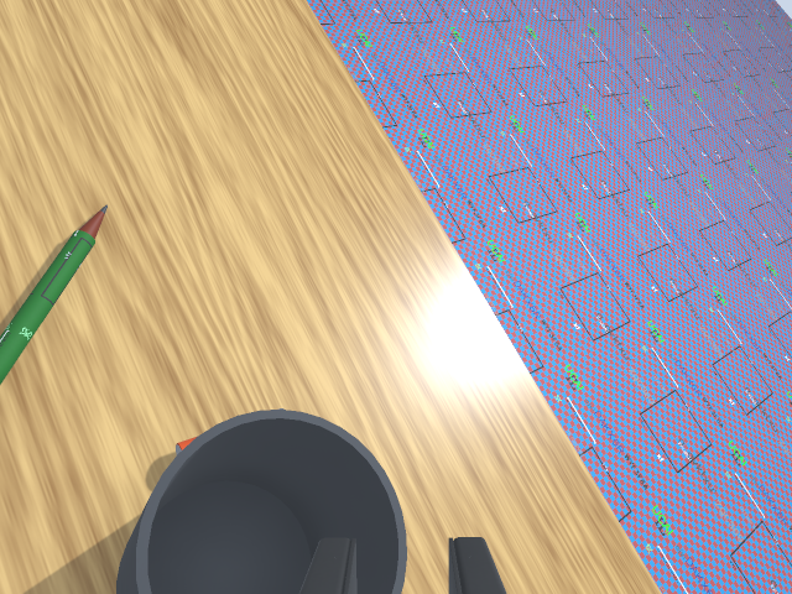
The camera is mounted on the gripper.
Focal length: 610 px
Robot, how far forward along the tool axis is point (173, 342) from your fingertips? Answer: About 15.6 cm.
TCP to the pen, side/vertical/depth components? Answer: Left: 15.6 cm, up: 4.7 cm, forward: 13.4 cm.
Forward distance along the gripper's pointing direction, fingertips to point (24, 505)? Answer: About 9.4 cm.
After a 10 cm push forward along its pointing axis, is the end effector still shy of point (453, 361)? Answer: Yes.
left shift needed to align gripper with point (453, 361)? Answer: No.
